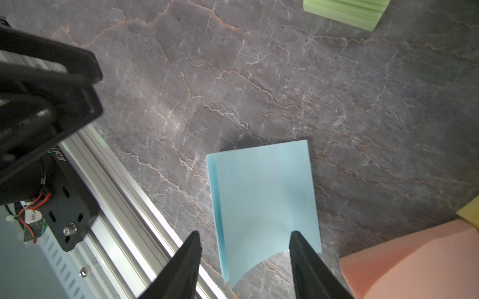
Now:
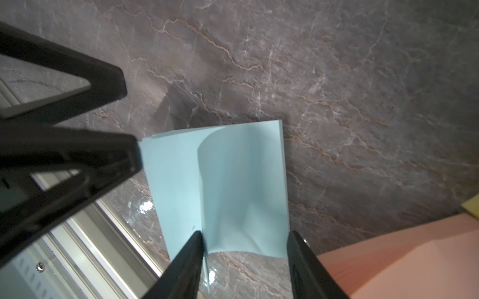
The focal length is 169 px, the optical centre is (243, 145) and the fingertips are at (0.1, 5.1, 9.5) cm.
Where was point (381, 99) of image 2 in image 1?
[388, 132]
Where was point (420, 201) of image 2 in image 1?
[424, 210]
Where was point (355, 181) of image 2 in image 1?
[372, 194]
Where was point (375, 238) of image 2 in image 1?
[391, 241]
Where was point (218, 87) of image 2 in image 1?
[261, 119]
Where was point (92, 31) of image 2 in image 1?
[161, 75]
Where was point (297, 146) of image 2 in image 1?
[324, 166]
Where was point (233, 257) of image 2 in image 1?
[269, 260]
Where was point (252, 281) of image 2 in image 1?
[285, 283]
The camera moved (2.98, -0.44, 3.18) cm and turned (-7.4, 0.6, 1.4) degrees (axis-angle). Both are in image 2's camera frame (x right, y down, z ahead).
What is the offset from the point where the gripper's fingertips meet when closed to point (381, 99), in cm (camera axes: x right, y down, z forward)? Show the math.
Match in image 1: (388, 132)
Lens distortion: small
Without the rotation = (388, 132) rotated by (7.4, -0.6, -1.4) degrees = (387, 106)
Disparity in y = 106 - 99 = 7 px, too small to triangulate
Depth by eye ≈ 8.7 cm
Right of the camera ≈ 7.1 cm
Down from the camera ≈ -2.2 cm
From the fingertips = (right, down, depth) - fingertips = (7.1, -2.2, 8.7) - (0.1, 5.1, 9.5) = (7.0, -7.3, -0.8) cm
Between the fingers? no
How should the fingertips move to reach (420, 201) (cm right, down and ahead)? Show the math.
Match in image 1: (424, 210)
Lens distortion: small
Without the rotation = (424, 210) rotated by (7.4, -0.6, -1.4) degrees = (415, 181)
Disparity in y = 181 - 201 = -20 px
Pixels from centre = 181 - 145 = 36 px
Depth = (focal length * move down - pixels from centre * move ahead) / disparity = (169 * (-0.44) - 36 * 3.18) / (-20) = (-74.36 - 114.48) / (-20) = -188.84 / (-20) = 9.4 cm
Right of the camera ≈ 9.8 cm
Down from the camera ≈ 2.9 cm
From the fingertips = (right, down, depth) - fingertips = (9.8, 2.9, 9.4) - (0.1, 5.1, 9.5) = (9.7, -2.2, -0.1) cm
Between the fingers? no
